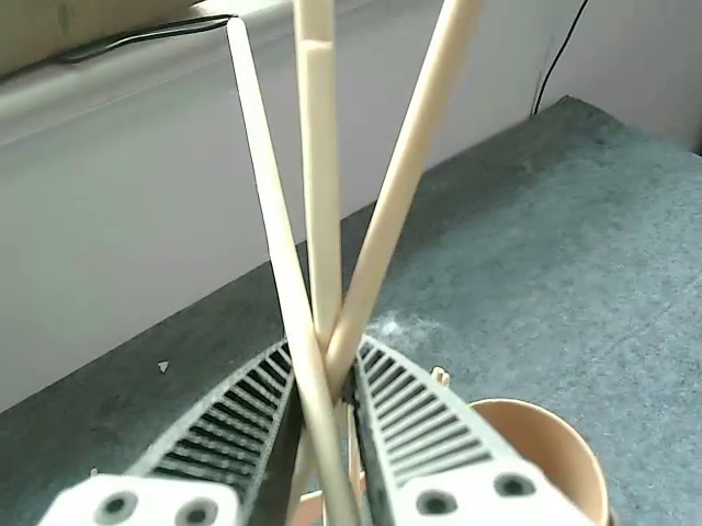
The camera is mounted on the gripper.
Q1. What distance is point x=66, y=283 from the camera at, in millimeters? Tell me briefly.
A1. The depth of point x=66, y=283 is 489 millimeters.

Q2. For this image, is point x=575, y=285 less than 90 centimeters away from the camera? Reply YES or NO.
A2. YES

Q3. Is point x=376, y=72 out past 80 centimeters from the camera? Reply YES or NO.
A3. NO

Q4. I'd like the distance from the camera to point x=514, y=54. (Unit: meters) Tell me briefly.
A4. The estimated depth of point x=514, y=54 from the camera is 0.694 meters.

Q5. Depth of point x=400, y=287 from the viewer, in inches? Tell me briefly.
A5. From where the picture was taken, point x=400, y=287 is about 22.2 inches away.

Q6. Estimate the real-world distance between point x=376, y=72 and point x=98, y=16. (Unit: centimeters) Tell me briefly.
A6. distance from point x=376, y=72 to point x=98, y=16 is roughly 30.2 centimeters

